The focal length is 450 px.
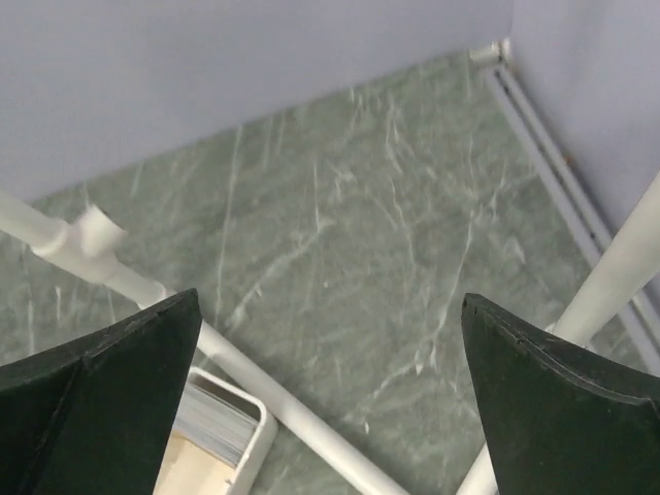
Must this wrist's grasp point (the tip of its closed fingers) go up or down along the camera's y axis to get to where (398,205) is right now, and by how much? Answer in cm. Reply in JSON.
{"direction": "up", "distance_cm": 6.6}

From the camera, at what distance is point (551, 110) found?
527 mm

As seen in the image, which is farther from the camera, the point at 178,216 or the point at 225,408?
the point at 178,216

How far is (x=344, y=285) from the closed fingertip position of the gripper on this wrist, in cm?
34.4

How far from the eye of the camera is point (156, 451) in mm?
118

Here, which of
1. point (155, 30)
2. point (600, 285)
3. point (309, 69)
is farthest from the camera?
point (309, 69)

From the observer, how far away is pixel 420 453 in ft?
1.33

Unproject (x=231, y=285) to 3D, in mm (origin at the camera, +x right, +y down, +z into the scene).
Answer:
(-114, 44, 525)

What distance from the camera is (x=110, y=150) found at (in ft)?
2.05

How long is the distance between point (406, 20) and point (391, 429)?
1.559ft

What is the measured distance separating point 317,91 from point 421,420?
1.436ft

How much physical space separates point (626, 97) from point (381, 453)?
0.39 metres

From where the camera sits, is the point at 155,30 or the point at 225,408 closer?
the point at 225,408

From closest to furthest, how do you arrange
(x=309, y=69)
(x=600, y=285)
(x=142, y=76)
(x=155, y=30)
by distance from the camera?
(x=600, y=285) < (x=155, y=30) < (x=142, y=76) < (x=309, y=69)

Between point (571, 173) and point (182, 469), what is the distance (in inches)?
20.29

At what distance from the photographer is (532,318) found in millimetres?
431

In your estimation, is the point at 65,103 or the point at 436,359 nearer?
the point at 436,359

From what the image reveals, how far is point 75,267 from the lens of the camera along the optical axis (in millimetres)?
387

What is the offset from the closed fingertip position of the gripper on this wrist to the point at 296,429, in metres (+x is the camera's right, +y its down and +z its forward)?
(-0.030, 0.151, 0.267)

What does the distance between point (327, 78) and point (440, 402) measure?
16.93 inches

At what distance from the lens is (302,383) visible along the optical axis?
18.02 inches

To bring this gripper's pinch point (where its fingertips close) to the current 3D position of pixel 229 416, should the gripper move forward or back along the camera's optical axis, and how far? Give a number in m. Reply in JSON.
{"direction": "forward", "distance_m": 0.251}

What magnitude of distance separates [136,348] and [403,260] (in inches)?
15.84

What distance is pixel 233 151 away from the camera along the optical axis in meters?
0.61

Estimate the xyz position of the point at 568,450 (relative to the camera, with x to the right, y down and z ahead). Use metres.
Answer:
(0.042, 0.035, 0.076)

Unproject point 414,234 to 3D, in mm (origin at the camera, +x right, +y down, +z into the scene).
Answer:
(94, -14, 499)

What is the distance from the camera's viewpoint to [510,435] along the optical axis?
0.10m
